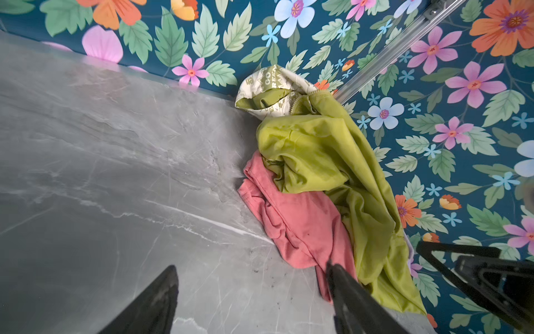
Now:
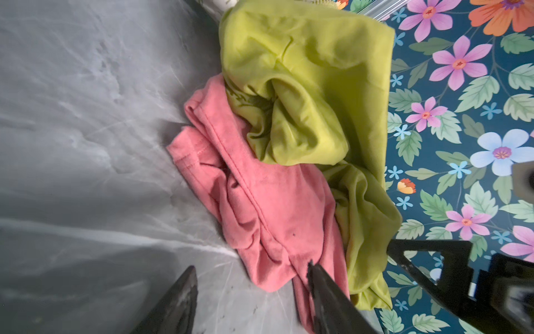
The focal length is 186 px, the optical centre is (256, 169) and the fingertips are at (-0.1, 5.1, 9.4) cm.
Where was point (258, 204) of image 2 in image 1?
[282, 215]
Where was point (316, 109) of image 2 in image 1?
[304, 164]
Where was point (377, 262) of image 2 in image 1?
[378, 256]
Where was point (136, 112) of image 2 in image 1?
[225, 177]
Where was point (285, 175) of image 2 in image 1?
[298, 199]
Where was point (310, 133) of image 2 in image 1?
[302, 176]
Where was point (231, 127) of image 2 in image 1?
[265, 177]
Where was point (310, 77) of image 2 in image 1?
[309, 141]
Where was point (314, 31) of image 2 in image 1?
[300, 126]
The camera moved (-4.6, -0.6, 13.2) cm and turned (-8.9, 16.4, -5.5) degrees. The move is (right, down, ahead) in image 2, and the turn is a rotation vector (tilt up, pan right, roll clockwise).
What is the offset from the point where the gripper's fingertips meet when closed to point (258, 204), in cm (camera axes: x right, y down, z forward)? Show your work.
In image 1: (282, 215)
Lens distortion: small
Corrected for the turn = (282, 215) rotated by (8.9, -16.4, 5.5) degrees = (225, 185)
Parallax in x = 225 − 258 = -33 px
Pixels from centre = 225 − 256 = -31 px
Depth = (focal length × move right − pixels from centre × move ahead) / parallax = (186 × (-4.6) − (-31) × 13.2) / (-33) = (-855.6 − (-409.2)) / (-33) = -446.4 / (-33) = 13.5 cm
Right of the camera = (x − centre x) × depth / focal length = (258 − 256) × 13.5 / 186 = 0.1 cm
Down from the camera = (y − centre y) × depth / focal length = (204 − 169) × 13.5 / 186 = 2.5 cm
Offset = (right, down, depth) − fingertips = (0.1, 2.5, 13.5) − (-0.1, 5.1, 9.4) = (0.2, -2.6, 4.1) cm
Between the fingers? no
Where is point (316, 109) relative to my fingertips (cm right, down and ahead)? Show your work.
In image 1: (304, 164)
Lens distortion: small
Corrected for the turn = (304, 164) rotated by (8.9, -16.4, 5.5) degrees = (252, 137)
Parallax in x = 252 − 316 = -64 px
Pixels from centre = 252 − 256 = -4 px
Depth = (focal length × move right − pixels from centre × move ahead) / parallax = (186 × (-4.6) − (-4) × 13.2) / (-64) = (-855.6 − (-52.8)) / (-64) = -802.8 / (-64) = 12.5 cm
Right of the camera ≈ 4.0 cm
Down from the camera ≈ -3.8 cm
Offset = (right, down, depth) − fingertips = (4.0, -3.8, 12.5) − (-0.1, 5.1, 9.4) = (4.1, -8.9, 3.1) cm
Between the fingers? no
